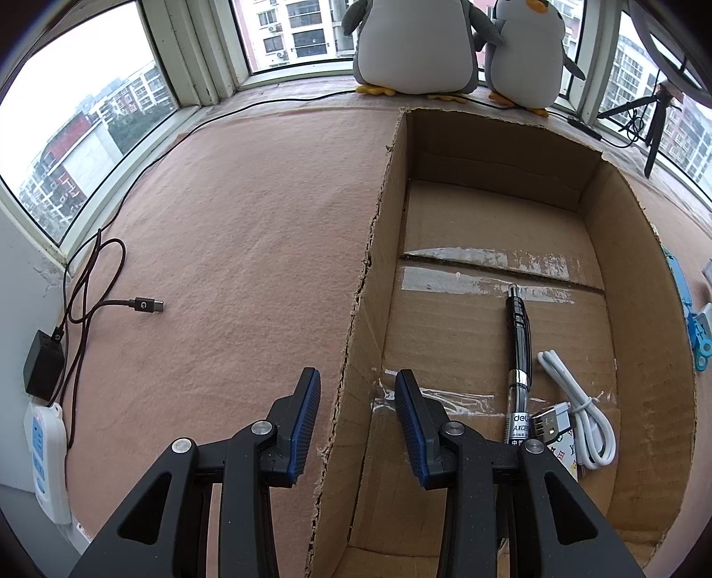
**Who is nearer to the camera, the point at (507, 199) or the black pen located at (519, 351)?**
black pen located at (519, 351)

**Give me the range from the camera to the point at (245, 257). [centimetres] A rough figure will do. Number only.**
18

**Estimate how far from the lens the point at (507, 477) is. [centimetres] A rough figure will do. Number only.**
6

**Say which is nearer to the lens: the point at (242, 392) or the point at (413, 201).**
point at (242, 392)

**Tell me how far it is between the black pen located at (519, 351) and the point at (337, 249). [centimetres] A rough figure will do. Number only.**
12

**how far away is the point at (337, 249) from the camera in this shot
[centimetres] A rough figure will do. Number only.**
17

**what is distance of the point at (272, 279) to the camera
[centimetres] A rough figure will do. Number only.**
17

